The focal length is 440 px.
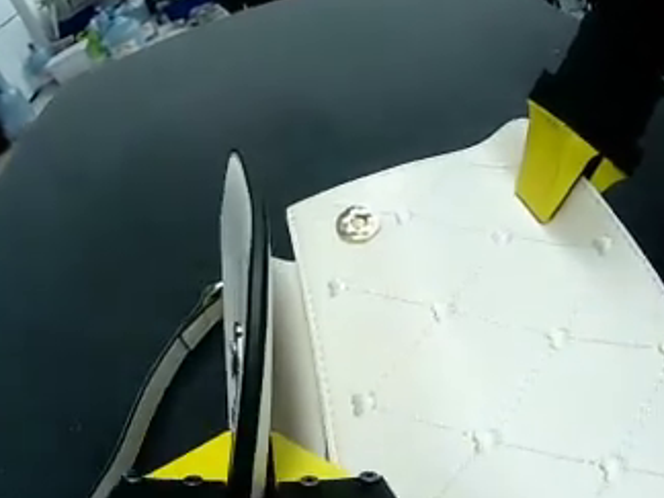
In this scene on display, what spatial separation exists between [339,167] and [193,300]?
12.5 centimetres

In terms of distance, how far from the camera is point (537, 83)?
14.3 cm

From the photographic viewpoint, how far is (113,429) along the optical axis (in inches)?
7.08

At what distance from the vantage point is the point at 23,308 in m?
0.251

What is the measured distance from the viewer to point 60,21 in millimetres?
3747

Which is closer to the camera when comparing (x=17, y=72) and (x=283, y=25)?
(x=283, y=25)

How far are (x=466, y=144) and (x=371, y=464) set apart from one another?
0.211 meters

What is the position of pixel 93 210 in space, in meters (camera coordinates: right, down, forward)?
(-0.189, -0.035, 0.309)

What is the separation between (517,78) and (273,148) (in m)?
0.211

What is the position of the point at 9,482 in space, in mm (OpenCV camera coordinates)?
(-171, 127, 161)

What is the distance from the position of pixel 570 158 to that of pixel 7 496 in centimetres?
30.9

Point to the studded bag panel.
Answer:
(519, 415)

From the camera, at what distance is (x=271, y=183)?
0.281 metres

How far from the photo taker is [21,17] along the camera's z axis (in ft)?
11.179

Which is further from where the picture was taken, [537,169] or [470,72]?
[470,72]

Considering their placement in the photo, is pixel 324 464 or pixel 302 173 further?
pixel 302 173

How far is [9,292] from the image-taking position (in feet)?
0.874

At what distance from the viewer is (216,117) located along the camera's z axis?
36.1 cm
